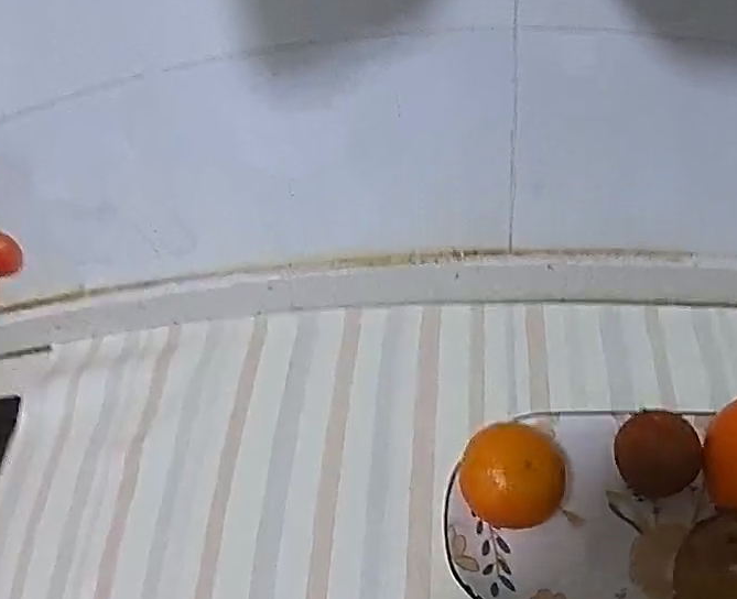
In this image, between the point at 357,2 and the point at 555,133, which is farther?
the point at 555,133

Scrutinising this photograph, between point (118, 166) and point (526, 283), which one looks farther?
point (526, 283)

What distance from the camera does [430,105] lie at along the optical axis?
436 mm

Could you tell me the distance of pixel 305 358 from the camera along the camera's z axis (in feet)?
1.727

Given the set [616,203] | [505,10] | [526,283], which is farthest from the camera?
[526,283]

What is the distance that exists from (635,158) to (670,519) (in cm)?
24.9

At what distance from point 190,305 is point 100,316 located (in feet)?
0.294

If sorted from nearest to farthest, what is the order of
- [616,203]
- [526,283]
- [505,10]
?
1. [505,10]
2. [616,203]
3. [526,283]

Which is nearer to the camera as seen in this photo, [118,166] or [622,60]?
[622,60]

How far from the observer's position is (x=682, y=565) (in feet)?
1.025

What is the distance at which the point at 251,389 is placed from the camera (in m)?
0.513

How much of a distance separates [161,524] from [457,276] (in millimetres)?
285

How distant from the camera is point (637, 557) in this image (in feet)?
1.172

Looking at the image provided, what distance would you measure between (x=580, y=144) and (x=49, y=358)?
485mm

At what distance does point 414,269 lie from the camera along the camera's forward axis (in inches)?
20.66

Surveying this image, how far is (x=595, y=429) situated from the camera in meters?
0.412

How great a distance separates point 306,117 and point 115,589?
1.109ft

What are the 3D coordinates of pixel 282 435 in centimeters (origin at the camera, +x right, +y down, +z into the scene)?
(-6.3, 9.5, 47.7)

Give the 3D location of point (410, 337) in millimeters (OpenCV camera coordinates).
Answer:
(32, 30, 524)

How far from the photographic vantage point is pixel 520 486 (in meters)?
0.354

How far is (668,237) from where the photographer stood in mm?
485

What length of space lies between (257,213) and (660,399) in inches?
12.94

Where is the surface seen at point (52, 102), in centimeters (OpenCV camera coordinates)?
(-23.1, -15.4, 44.2)
